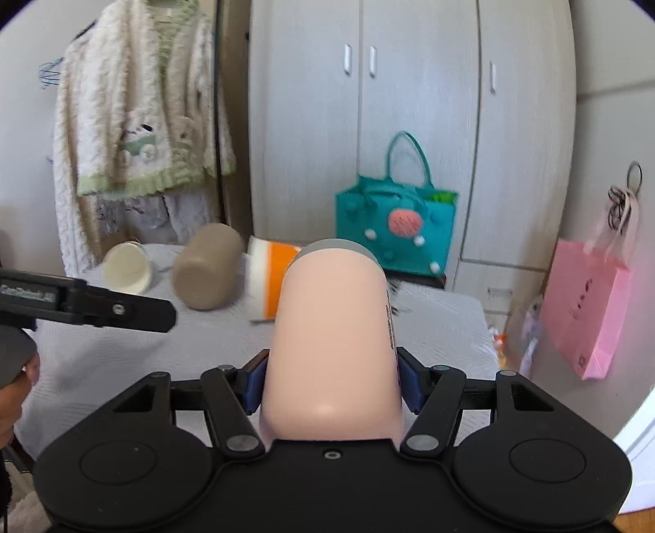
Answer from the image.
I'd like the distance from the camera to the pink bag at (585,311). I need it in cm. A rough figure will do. It's roughly 52 cm from the lens.
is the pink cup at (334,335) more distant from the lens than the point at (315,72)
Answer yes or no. no
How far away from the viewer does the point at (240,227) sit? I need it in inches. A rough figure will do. I'd estimate 48 in.
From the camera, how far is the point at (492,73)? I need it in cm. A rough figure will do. Somewhere near 63 cm.
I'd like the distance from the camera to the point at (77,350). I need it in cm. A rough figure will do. 25 cm or so.
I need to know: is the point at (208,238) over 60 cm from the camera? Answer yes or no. no
